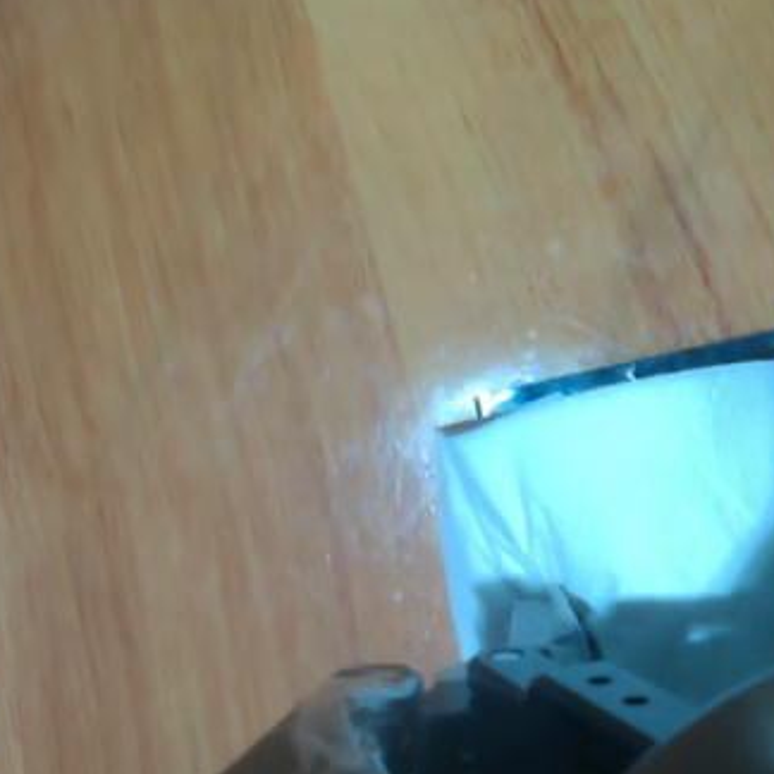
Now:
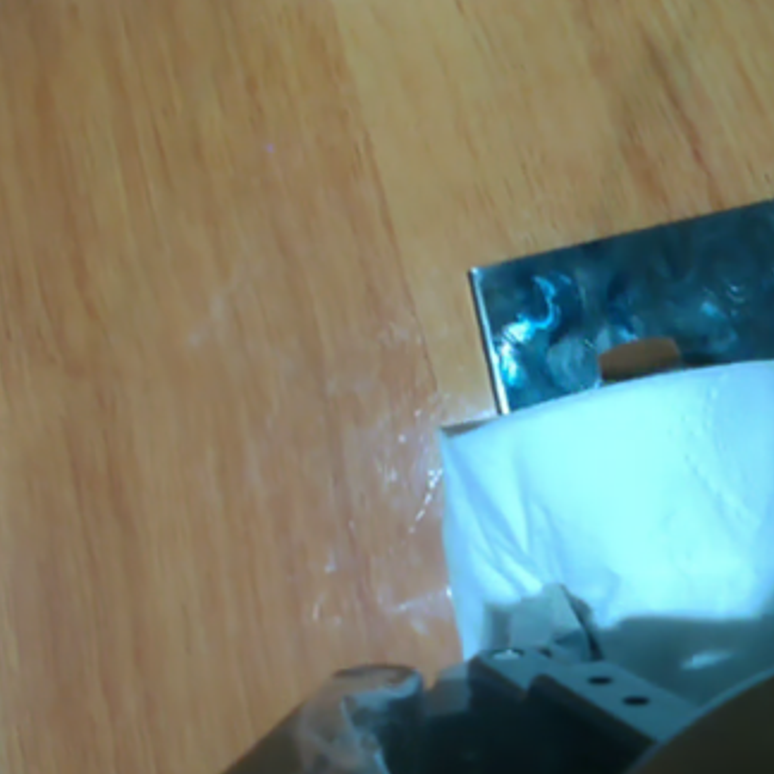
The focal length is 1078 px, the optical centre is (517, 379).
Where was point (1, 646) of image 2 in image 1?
[5, 760]
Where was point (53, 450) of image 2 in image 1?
[54, 565]
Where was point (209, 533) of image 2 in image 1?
[213, 652]
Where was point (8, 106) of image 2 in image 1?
[1, 211]
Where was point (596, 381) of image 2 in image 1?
hidden
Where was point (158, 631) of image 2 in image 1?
[164, 750]
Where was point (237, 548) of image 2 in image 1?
[242, 667]
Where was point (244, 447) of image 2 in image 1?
[249, 566]
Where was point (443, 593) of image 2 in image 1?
hidden
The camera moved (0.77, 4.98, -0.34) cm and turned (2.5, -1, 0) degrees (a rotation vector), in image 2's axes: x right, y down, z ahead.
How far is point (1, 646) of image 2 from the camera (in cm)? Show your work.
Match in image 1: (5, 760)
Lens distortion: small
With the camera's turn undone = (5, 760) rotated by (-2.5, 1, 0) degrees = (20, 810)
Shift in y = 810 - 646 = 164 px
Pixels from centre = 810 - 379 = 431 px
Depth = (focal length · move down - pixels from centre · move ahead) / shift = (1078 · 4.98 - 431 · (-0.34)) / 164 = (5368.44 - (-146.54)) / 164 = 5514.98 / 164 = 33.6 cm
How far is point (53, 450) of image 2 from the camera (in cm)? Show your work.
Match in image 1: (54, 565)
Lens distortion: small
With the camera's turn undone = (54, 565) rotated by (-2.5, 1, 0) degrees = (72, 612)
Shift in y = 612 - 450 = 162 px
Pixels from centre = 612 - 379 = 233 px
Depth = (focal length · move down - pixels from centre · move ahead) / shift = (1078 · 4.98 - 233 · (-0.34)) / 162 = (5368.44 - (-79.22)) / 162 = 5447.66 / 162 = 33.6 cm
